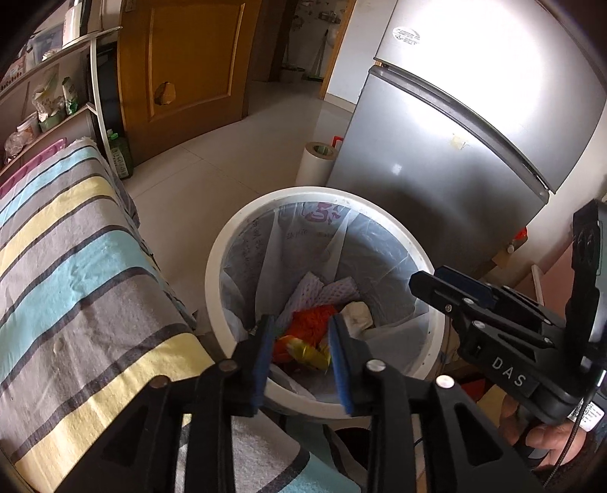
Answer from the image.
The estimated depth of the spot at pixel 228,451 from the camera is 1.7 inches.
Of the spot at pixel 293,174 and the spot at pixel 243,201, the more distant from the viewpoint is the spot at pixel 293,174.
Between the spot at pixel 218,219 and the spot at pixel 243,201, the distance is 5.5 inches.
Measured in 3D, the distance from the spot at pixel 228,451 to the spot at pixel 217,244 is 7.0 inches.
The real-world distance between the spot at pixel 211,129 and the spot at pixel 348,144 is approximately 40.9 inches.
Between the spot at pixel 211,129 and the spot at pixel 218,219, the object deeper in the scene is the spot at pixel 211,129.
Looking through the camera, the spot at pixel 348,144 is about 20.2 inches away.
